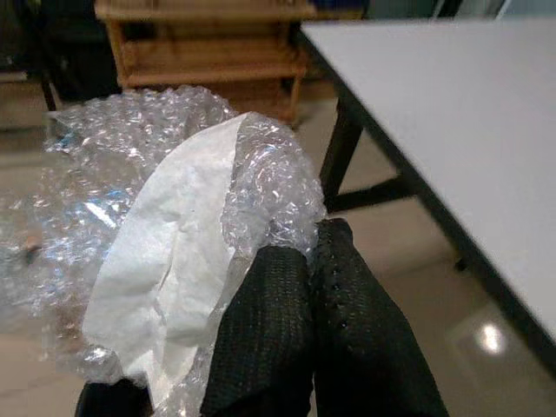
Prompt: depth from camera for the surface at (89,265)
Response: 0.117m

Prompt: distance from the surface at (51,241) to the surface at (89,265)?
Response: 0.017m

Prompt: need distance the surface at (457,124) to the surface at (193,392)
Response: 0.275m

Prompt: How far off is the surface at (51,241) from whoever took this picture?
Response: 0.121m

